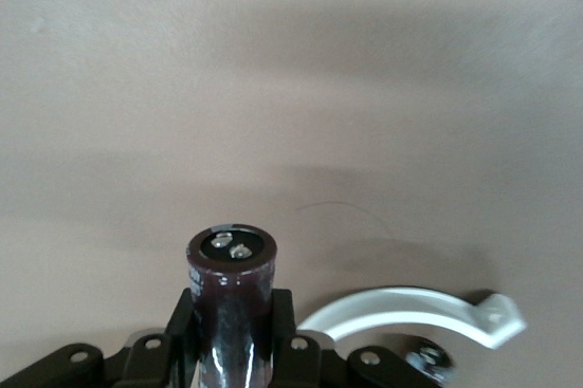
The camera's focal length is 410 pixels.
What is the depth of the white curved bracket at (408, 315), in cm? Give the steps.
Physical span ≈ 12.1 cm
Endpoints: (316, 310), (525, 322)
Span in pixels = sqrt((525 - 316)^2 + (322 - 310)^2) = 209 px
Distance from the camera = focal length * physical span / span in pixels = 410 * 12.1 / 209 = 23.7 cm
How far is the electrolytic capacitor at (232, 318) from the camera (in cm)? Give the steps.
Physical span ≈ 2.5 cm
Endpoints: (196, 318), (271, 318)
Span in pixels = 271 - 196 = 75 px
Distance from the camera = focal length * physical span / span in pixels = 410 * 2.5 / 75 = 13.7 cm
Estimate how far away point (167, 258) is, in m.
0.26
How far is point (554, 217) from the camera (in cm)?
24.0
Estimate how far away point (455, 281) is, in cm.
25.7
